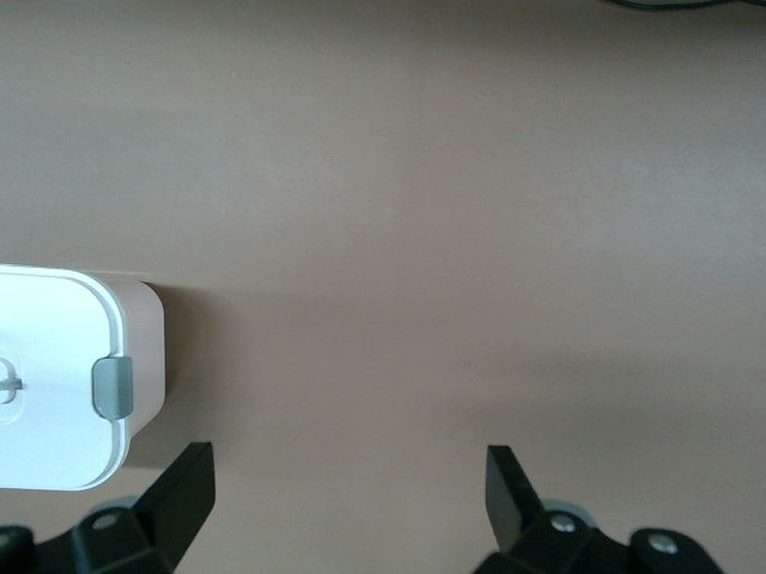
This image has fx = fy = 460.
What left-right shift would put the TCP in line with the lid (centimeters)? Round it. The TCP must translate sideways to align with the lid, by 31 centimeters to the left.
